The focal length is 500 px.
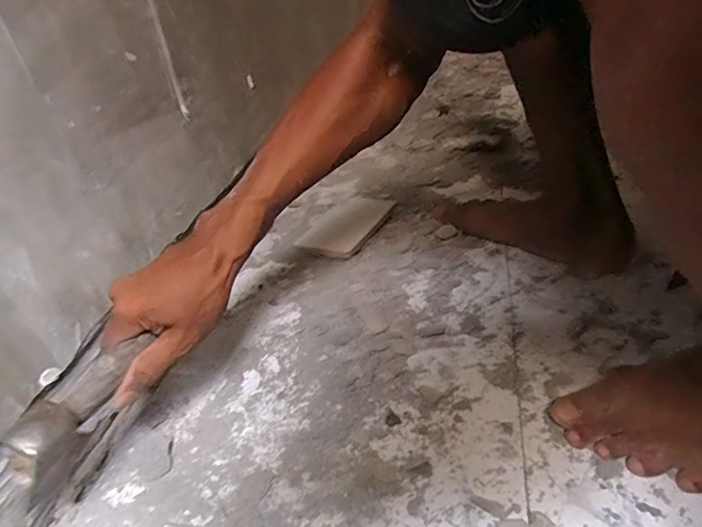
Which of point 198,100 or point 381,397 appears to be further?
point 198,100

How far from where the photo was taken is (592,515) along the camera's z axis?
0.358 m

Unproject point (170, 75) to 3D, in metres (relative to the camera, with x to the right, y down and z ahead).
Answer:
(-0.185, -0.194, 0.518)

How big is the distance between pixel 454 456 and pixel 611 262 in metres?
0.316

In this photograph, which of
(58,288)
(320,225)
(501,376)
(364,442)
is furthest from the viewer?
(320,225)

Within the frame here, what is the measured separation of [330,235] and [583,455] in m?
0.402

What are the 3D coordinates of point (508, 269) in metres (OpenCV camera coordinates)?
(0.187, 0.008, 0.596)

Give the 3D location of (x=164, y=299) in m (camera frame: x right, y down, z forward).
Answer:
(-0.137, 0.027, 0.370)

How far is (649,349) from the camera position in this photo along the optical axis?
0.469 meters

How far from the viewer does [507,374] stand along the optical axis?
0.469 metres

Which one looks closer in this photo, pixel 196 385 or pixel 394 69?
pixel 394 69

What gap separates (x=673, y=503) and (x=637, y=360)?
13.7 centimetres

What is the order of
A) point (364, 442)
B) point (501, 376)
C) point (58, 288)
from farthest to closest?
point (501, 376) > point (364, 442) > point (58, 288)

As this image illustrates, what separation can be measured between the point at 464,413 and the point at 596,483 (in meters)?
0.111

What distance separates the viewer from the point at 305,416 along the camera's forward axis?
45.3 cm

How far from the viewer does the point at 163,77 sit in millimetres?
506

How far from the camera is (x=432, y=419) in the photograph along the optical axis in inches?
17.24

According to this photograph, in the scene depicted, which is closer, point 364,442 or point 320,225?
point 364,442

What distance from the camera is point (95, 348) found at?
1.409 feet

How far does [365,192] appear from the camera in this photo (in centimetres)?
78.2

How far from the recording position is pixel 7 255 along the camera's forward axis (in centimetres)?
34.1

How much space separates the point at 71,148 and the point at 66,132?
1.3 centimetres

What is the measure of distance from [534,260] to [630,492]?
296mm
